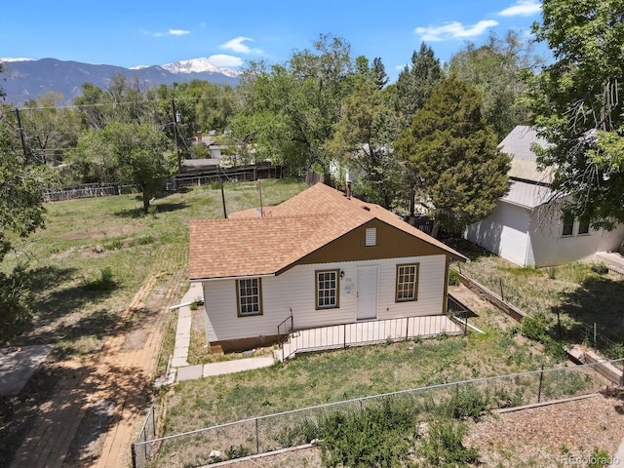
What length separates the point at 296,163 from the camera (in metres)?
37.2

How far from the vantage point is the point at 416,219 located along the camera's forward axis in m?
27.2

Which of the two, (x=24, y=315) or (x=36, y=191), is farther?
(x=36, y=191)

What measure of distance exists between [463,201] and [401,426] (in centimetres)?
1496

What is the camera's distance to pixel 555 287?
19266 millimetres

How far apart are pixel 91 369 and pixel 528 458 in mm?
12386

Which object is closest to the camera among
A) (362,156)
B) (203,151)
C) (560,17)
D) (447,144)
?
(560,17)

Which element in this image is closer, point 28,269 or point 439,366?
point 439,366

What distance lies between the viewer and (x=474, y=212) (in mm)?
21922

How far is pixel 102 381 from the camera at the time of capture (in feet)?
42.0

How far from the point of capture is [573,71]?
1304cm

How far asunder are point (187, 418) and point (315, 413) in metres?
3.36

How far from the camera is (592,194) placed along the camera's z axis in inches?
536

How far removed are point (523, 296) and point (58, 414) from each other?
17.1 metres

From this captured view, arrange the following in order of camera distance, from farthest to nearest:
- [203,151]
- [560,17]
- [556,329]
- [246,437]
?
1. [203,151]
2. [556,329]
3. [560,17]
4. [246,437]

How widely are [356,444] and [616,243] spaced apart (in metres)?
20.7

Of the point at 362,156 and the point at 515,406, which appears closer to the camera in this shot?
the point at 515,406

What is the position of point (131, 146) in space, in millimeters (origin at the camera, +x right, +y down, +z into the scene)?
(-13933, -6722, 33000)

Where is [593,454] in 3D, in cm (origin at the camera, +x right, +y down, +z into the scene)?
(597, 469, 909)

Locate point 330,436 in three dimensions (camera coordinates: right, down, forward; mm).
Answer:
(395, 4435, 9391)

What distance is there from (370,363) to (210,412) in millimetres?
4999

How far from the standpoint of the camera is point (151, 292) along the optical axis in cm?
1997

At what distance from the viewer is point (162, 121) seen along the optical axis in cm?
7331
